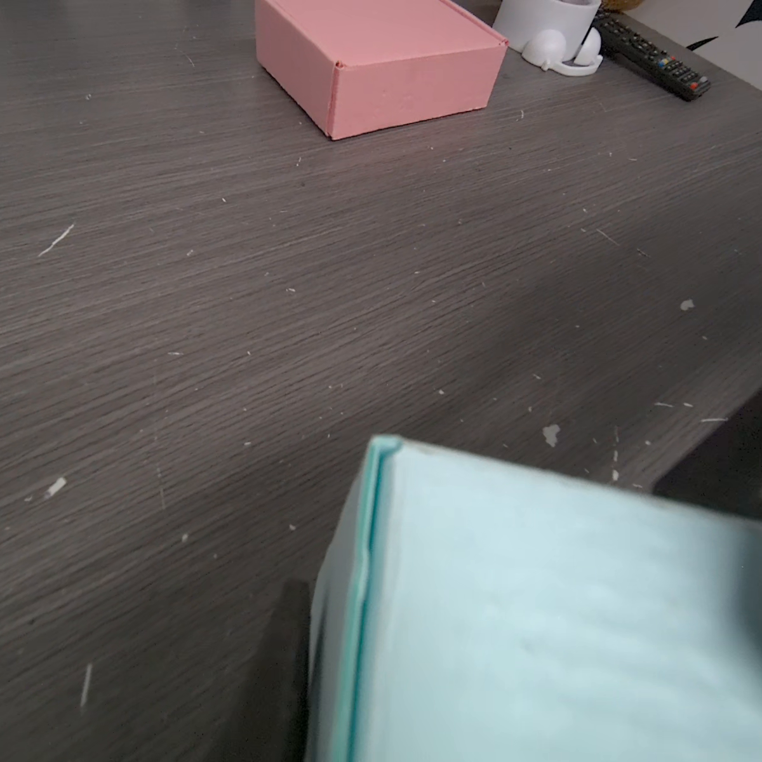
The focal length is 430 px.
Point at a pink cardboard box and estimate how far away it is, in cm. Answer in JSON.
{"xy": [377, 65], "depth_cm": 26.0}
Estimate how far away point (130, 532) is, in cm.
13.9
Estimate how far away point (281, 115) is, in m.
0.292
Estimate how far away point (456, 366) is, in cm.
19.4
